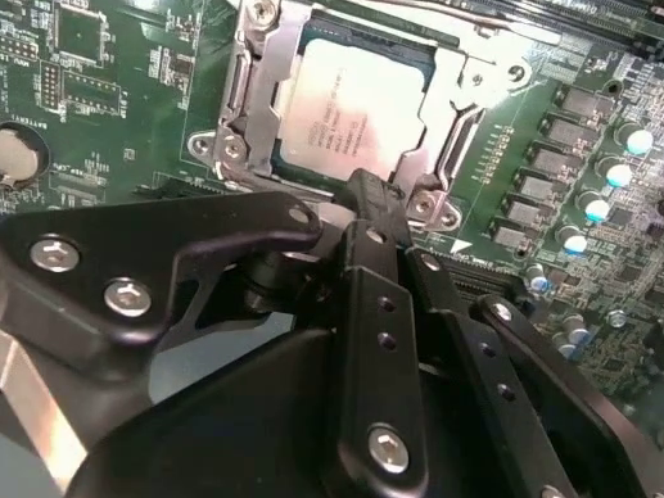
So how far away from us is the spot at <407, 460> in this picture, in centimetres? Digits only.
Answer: 6.4
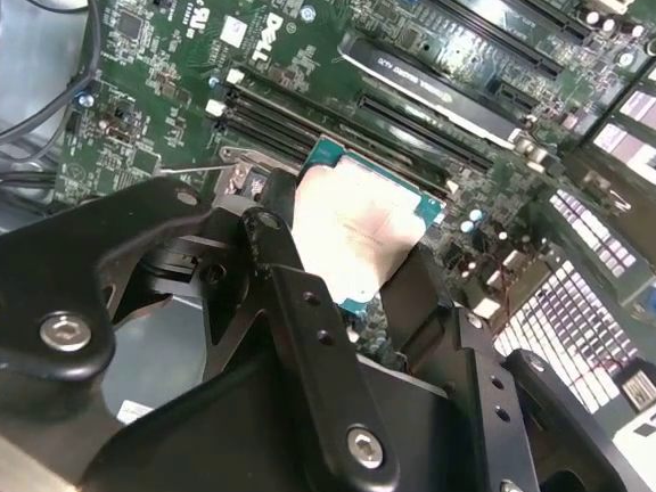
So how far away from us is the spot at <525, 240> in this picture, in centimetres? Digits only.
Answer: 30.0
